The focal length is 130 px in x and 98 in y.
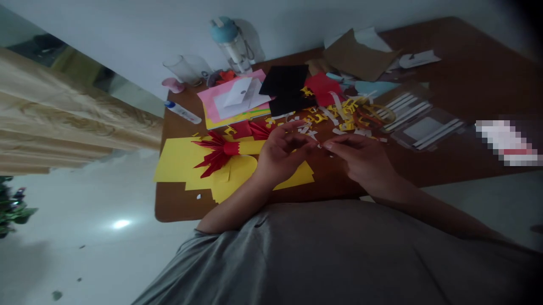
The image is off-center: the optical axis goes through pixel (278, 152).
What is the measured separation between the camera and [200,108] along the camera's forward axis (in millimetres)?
603

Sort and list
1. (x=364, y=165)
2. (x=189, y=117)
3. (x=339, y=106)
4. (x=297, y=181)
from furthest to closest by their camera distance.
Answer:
(x=189, y=117) > (x=339, y=106) > (x=297, y=181) > (x=364, y=165)

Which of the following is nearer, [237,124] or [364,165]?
[364,165]

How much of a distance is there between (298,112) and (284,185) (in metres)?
0.315

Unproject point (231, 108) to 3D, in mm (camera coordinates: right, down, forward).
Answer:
(-179, -218, 503)

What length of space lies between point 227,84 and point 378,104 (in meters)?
0.545

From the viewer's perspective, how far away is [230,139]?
0.451 m

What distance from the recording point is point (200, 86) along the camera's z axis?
0.593 metres

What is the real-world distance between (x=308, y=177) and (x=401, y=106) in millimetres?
381

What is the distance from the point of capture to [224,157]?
418 millimetres

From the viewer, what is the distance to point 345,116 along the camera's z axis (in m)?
0.412

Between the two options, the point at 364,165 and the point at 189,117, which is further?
the point at 189,117

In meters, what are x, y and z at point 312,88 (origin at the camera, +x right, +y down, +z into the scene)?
(0.113, -0.283, 0.448)

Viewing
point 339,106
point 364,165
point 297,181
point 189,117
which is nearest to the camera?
point 364,165

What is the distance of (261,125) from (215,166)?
22.9 centimetres

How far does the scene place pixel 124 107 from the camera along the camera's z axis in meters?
0.662

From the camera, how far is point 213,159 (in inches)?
16.07

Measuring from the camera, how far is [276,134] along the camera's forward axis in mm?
227

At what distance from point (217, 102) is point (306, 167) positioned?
1.552ft

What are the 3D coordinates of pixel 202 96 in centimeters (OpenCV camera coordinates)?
(-30.7, -29.2, 53.5)

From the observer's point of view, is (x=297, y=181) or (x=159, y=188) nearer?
(x=297, y=181)

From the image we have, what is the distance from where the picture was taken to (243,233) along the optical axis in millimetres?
225

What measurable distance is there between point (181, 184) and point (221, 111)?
36.8 cm
